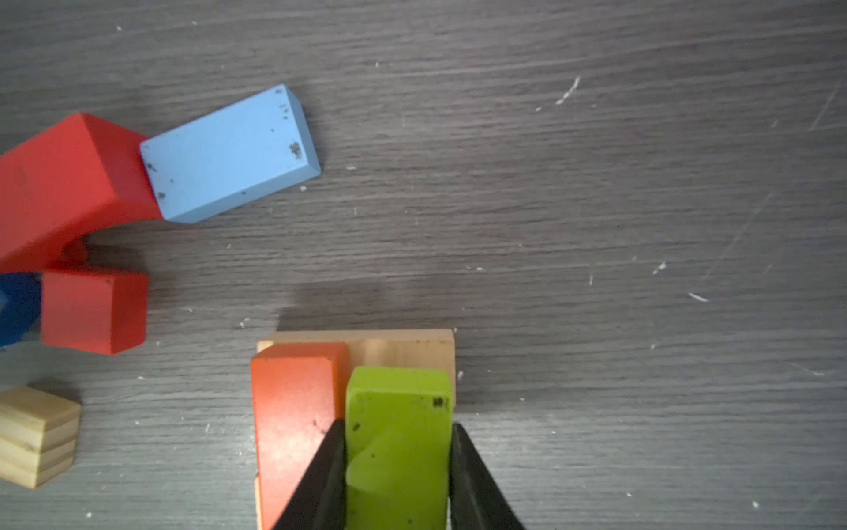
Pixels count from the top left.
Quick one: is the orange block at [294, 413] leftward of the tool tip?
Yes

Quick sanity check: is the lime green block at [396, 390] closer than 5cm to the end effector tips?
Yes

